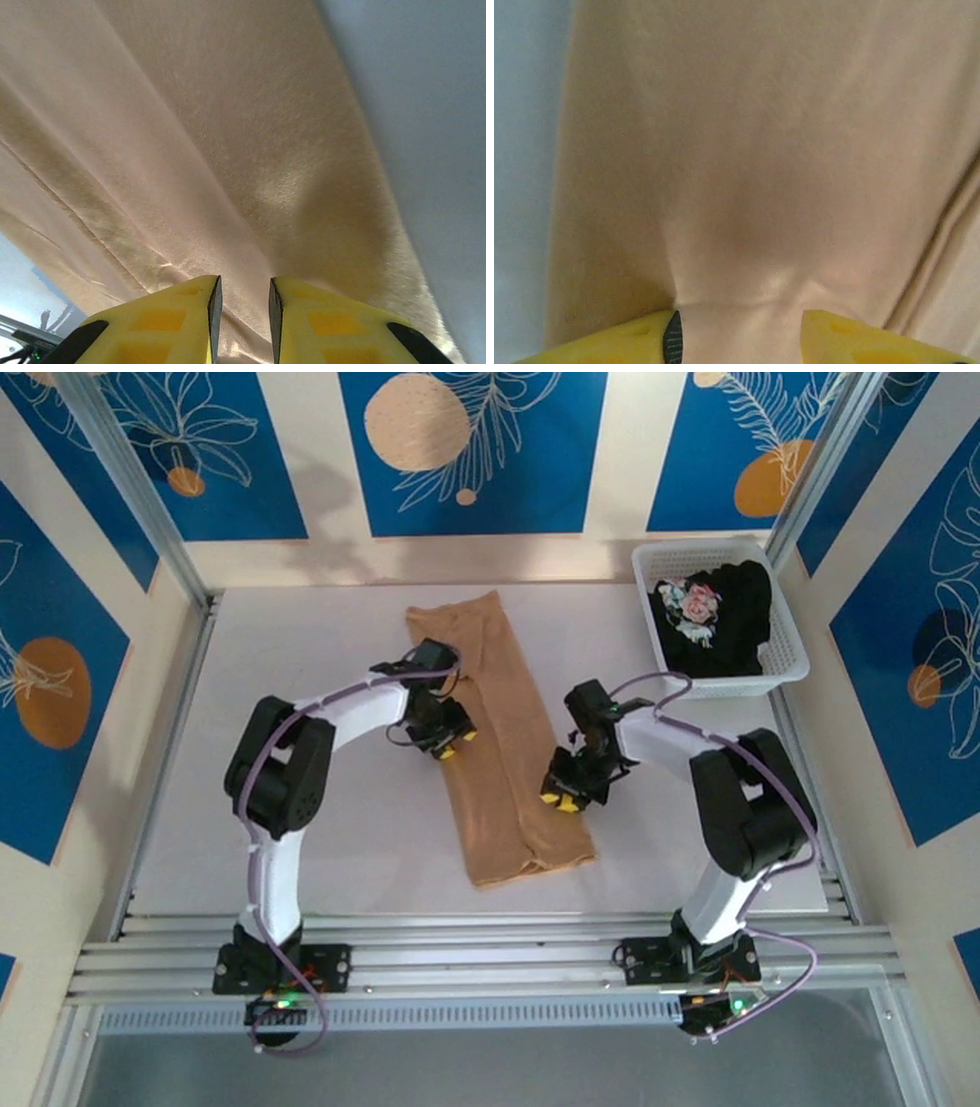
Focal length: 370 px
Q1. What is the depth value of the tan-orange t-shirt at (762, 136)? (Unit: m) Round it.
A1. 0.08 meters.

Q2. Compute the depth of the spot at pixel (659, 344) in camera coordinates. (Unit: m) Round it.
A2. 0.07 meters.

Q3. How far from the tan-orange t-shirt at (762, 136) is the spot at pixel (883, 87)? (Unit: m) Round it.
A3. 0.03 meters.

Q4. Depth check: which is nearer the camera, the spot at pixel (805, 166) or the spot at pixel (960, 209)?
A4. The spot at pixel (805, 166).

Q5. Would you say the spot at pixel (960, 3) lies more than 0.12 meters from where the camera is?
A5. No.

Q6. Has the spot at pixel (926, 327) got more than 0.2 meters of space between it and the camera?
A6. No.

